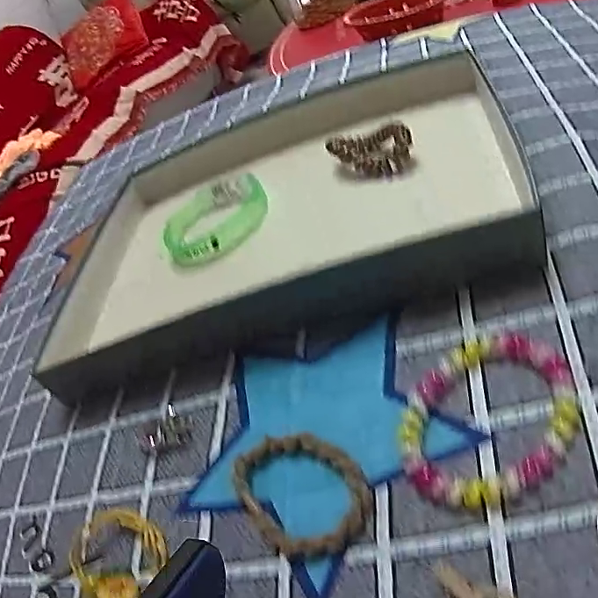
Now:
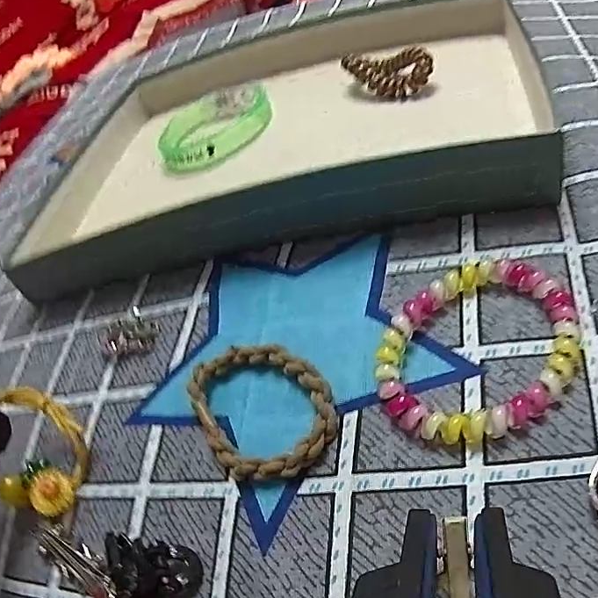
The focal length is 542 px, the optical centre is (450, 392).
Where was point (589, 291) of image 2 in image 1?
[581, 350]
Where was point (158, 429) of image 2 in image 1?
[207, 517]
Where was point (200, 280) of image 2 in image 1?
[225, 374]
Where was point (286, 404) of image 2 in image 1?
[323, 485]
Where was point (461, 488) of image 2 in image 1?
[486, 544]
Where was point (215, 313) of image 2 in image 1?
[244, 404]
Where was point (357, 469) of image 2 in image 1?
[393, 537]
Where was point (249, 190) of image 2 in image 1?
[262, 291]
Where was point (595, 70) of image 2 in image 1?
[566, 122]
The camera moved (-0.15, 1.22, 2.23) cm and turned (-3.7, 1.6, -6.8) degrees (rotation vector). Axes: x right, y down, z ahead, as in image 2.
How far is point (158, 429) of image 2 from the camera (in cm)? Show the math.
In image 1: (207, 517)
Lens distortion: too large to triangulate
Depth by eye ≈ 18.2 cm
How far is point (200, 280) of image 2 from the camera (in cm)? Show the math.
In image 1: (225, 374)
Lens distortion: too large to triangulate
Depth by eye ≈ 22.1 cm
